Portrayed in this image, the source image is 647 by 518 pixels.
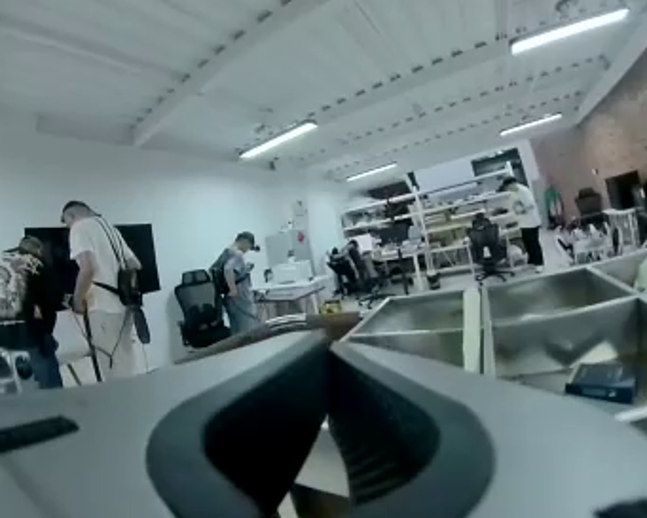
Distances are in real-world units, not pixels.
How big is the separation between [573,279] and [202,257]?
3.744 metres

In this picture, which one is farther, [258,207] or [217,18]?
[258,207]

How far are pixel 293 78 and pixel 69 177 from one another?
8.745 ft

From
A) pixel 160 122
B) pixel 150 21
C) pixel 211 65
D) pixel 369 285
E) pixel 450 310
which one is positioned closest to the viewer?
pixel 450 310

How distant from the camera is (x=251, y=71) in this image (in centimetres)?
223.0

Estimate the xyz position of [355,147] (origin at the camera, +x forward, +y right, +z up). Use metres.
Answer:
(4.420, 0.545, 1.836)

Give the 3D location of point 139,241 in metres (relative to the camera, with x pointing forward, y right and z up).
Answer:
(2.647, -1.894, 0.108)

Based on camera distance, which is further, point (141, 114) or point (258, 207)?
point (258, 207)

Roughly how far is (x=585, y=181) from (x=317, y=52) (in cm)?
424.8

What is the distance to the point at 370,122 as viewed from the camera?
3913 millimetres

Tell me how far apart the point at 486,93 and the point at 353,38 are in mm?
2553

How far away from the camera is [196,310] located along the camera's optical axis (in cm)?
321.4

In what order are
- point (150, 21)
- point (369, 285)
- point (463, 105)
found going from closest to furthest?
1. point (150, 21)
2. point (463, 105)
3. point (369, 285)

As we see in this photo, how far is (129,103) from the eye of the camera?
228.8 centimetres

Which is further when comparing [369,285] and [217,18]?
[369,285]

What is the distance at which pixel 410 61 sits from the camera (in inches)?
97.00

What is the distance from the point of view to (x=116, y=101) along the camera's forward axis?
2193mm

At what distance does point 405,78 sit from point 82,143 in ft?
12.533

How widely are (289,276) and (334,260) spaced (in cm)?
116.1

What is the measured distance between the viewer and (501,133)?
12.163ft

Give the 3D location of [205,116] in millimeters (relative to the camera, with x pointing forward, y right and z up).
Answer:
(2908, -1409, 1632)

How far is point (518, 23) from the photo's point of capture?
5.987 feet

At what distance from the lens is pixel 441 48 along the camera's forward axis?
2256 millimetres
